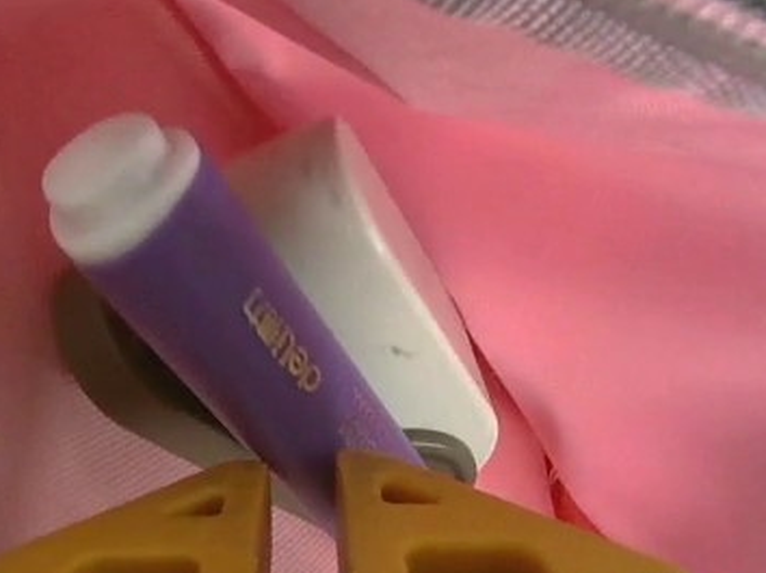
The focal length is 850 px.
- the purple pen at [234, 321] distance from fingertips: 2.7 cm
